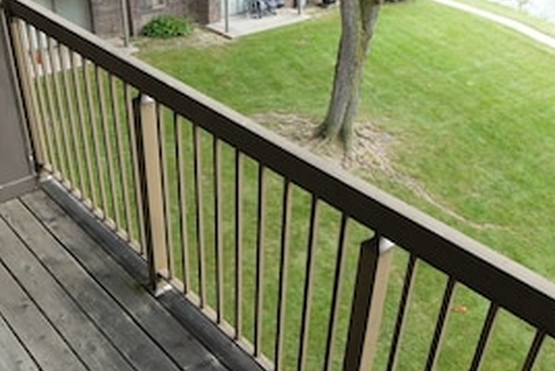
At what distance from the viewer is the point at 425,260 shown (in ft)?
4.61

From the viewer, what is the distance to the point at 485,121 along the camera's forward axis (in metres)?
9.65

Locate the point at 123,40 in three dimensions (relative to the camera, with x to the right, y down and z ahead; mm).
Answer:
(-2954, -2762, 11844)

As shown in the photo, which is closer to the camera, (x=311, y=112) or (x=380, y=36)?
(x=311, y=112)

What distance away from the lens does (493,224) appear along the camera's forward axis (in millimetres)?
7273

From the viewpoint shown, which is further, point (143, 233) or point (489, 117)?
point (489, 117)

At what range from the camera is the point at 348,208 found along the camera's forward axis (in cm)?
154

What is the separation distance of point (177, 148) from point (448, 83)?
9318mm

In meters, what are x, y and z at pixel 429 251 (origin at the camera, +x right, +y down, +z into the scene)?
(0.34, 0.15, 1.39)

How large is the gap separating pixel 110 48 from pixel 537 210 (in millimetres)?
6618

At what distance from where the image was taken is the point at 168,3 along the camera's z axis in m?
12.5

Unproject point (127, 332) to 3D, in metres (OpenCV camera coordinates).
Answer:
(-0.58, 0.57, 2.36)

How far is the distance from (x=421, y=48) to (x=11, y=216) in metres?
10.5

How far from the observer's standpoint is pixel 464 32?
43.6 feet

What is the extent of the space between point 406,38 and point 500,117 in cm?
346

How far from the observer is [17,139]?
2987mm

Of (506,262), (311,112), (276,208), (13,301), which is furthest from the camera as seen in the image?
(311,112)

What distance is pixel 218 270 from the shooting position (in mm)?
2305

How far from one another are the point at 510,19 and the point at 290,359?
41.7ft

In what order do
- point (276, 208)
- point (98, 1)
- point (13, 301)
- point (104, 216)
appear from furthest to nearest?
point (98, 1) → point (276, 208) → point (104, 216) → point (13, 301)

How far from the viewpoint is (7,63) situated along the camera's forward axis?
2804 millimetres

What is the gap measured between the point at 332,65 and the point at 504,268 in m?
10.1

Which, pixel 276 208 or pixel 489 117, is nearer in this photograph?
pixel 276 208
